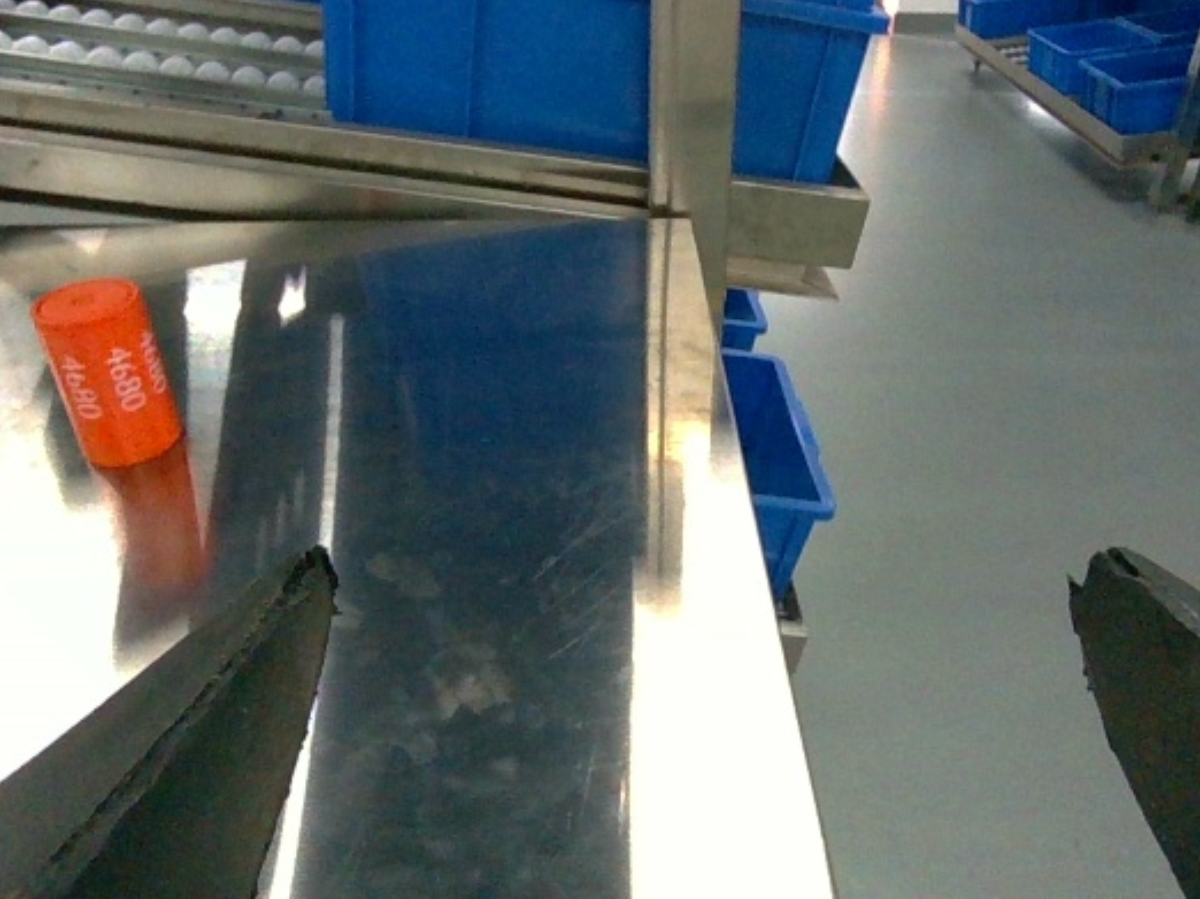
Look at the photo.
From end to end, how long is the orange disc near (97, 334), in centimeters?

9.3

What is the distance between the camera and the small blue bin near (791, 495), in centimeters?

116.4

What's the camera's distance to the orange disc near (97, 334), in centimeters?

42.8

